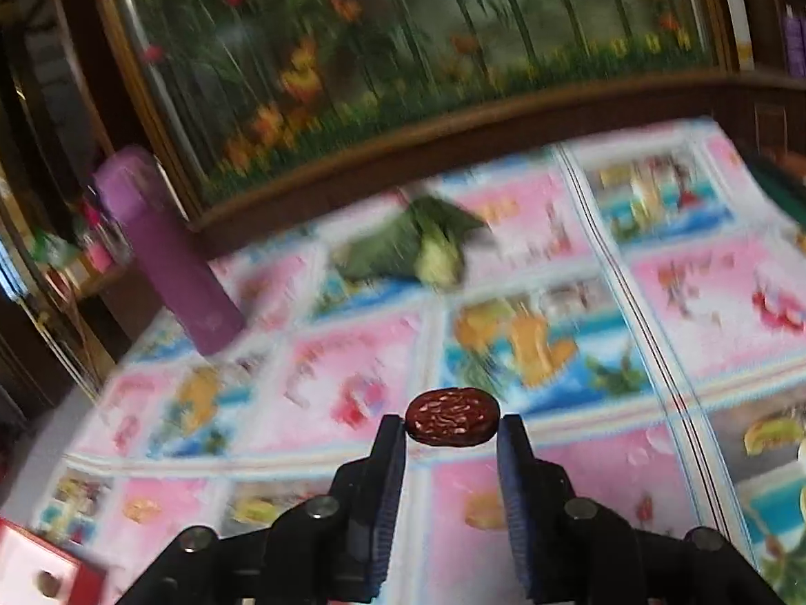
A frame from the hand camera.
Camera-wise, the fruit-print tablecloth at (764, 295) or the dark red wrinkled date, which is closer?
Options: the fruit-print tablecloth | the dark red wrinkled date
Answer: the dark red wrinkled date
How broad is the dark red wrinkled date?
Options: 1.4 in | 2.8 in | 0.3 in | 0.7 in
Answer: 0.7 in
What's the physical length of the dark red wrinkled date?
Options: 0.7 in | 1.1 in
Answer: 1.1 in
